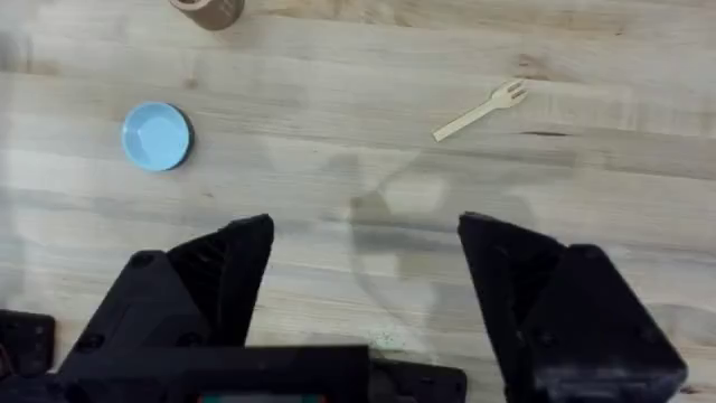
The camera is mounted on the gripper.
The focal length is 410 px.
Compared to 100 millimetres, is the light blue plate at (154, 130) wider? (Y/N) N.
